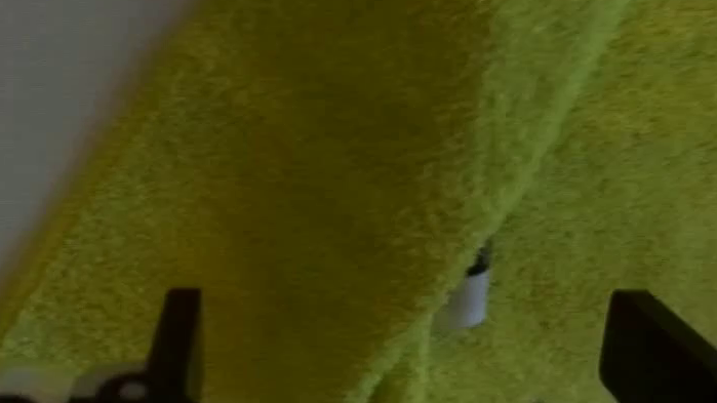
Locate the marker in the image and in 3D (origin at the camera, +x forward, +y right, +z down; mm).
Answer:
[470, 300], at (252, 36, 33)

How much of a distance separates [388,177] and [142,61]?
7.4 centimetres

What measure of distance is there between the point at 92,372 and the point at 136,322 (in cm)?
1.9

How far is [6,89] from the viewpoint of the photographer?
182 millimetres

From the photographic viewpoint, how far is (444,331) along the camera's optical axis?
0.841ft

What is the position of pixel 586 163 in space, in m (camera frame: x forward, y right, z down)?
(0.245, 0.070, -0.012)

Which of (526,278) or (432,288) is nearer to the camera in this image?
(432,288)

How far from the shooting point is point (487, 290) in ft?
0.84

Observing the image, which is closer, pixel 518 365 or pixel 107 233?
pixel 107 233

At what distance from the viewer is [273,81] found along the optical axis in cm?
20.1

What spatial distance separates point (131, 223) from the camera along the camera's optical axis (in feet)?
0.68

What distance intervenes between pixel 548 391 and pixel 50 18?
213 millimetres

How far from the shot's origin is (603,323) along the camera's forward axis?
0.918 feet

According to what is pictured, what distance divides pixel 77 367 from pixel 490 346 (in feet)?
0.45

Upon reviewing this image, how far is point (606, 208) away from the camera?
0.839 ft

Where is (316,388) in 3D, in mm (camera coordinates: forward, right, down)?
(239, -14, 59)

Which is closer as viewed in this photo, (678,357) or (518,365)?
(678,357)

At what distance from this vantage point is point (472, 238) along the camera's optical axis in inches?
8.66
